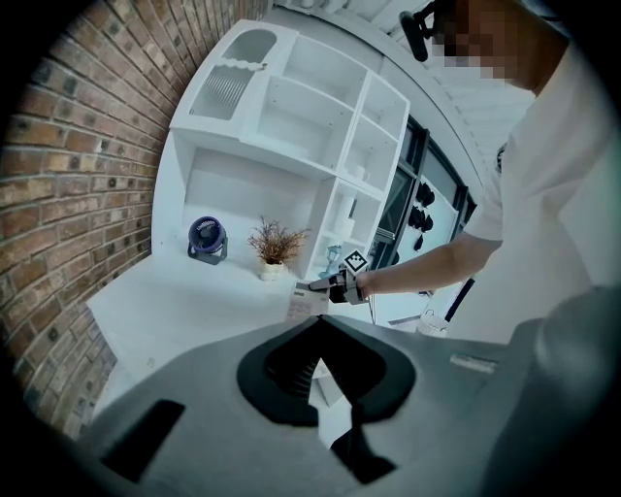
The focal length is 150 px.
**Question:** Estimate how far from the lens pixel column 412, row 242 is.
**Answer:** Along the camera's viewing axis, pixel column 412, row 242 is 185.2 cm out.

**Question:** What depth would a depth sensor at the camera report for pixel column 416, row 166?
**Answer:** Measured from the camera, pixel column 416, row 166 is 140.4 cm away.

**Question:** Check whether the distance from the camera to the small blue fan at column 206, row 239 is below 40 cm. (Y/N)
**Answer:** N.

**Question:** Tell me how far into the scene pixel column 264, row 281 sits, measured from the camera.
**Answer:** Relative to the camera, pixel column 264, row 281 sits at a depth of 59.1 cm.

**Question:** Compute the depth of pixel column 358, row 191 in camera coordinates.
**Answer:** The distance from the camera to pixel column 358, row 191 is 65.5 cm.

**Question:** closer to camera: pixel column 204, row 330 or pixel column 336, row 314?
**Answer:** From the camera's viewpoint, the closer of pixel column 204, row 330 and pixel column 336, row 314 is pixel column 204, row 330.

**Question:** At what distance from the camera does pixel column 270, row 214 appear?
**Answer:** From where the picture was taken, pixel column 270, row 214 is about 80.2 cm away.

